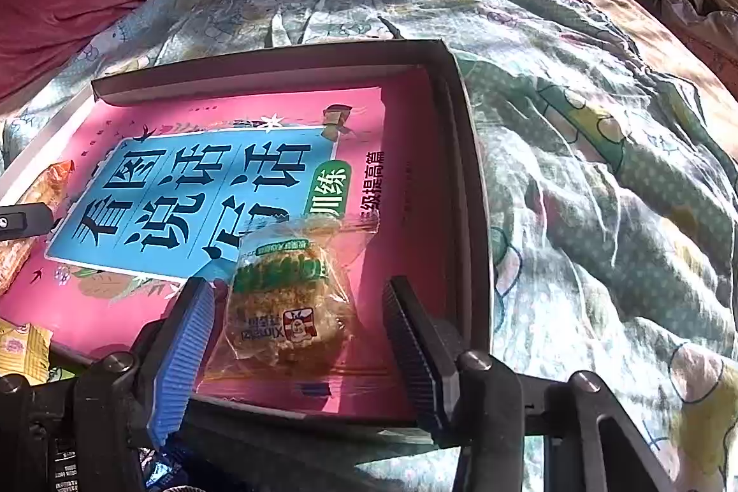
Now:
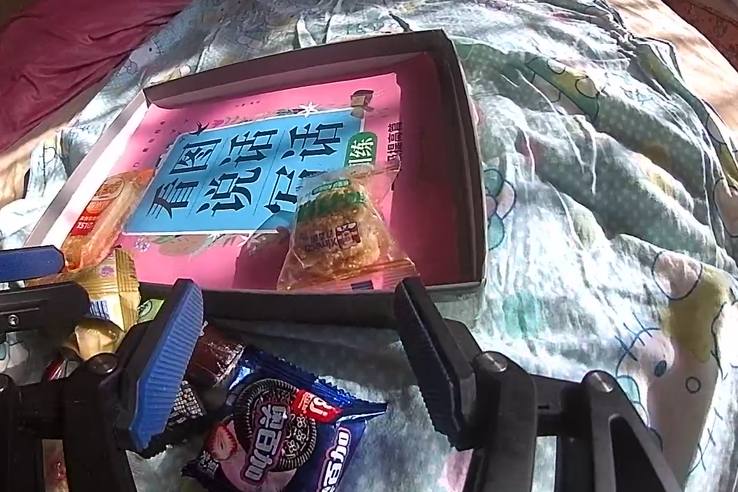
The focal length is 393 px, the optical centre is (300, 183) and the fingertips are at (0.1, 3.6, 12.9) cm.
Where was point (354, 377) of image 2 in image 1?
[297, 491]
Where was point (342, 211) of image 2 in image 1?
[294, 286]
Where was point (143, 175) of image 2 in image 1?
[76, 185]
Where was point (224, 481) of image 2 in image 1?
out of view
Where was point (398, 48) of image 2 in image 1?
[387, 57]
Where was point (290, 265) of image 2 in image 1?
[223, 349]
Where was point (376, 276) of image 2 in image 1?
[334, 381]
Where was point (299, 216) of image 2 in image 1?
[236, 283]
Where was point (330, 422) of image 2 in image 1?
out of view
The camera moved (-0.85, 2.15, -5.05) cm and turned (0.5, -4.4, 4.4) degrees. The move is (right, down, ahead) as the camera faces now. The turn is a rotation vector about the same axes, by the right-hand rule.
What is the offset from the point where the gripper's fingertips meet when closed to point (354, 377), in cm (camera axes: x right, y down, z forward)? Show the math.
In image 1: (297, 491)
Lens distortion: too large to triangulate
Estimated depth ≈ 15.3 cm
Right of the camera ≈ 2.3 cm
Down from the camera ≈ 8.3 cm
Offset = (right, down, depth) − fingertips = (2.3, 8.3, 15.3) − (0.1, 3.6, 12.9) = (2.2, 4.7, 2.4) cm
Between the fingers? no
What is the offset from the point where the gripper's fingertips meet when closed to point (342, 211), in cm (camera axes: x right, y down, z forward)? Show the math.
In image 1: (294, 286)
Lens distortion: small
Corrected for the turn = (294, 286) rotated by (-0.5, 4.4, -4.4) degrees = (332, 289)
Parallax in y = 289 − 211 = 78 px
Pixels from centre = 289 − 183 = 106 px
Depth = (focal length × move down − pixels from centre × move ahead) / parallax = (393 × 2.15 − 106 × (-5.05)) / 78 = (844.95 − (-535.3)) / 78 = 1380.25 / 78 = 17.7 cm
Right of the camera = (x − centre x) × depth / focal length = (342 − 300) × 17.7 / 393 = 1.9 cm
Down from the camera = (y − centre y) × depth / focal length = (211 − 183) × 17.7 / 393 = 1.3 cm
Offset = (right, down, depth) − fingertips = (1.9, 1.3, 17.7) − (0.1, 3.6, 12.9) = (1.8, -2.3, 4.8) cm
Between the fingers? no
